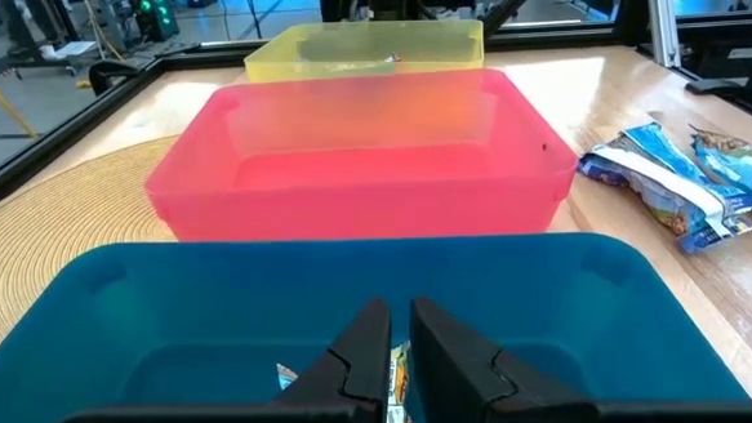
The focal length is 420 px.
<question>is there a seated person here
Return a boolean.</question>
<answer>False</answer>
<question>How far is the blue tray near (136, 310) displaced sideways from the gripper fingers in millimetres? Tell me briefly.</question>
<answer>For the blue tray near (136, 310): 126mm left.</answer>
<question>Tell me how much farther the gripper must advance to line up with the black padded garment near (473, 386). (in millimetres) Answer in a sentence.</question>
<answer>I can't tell, because I don't see any black padded garment.</answer>
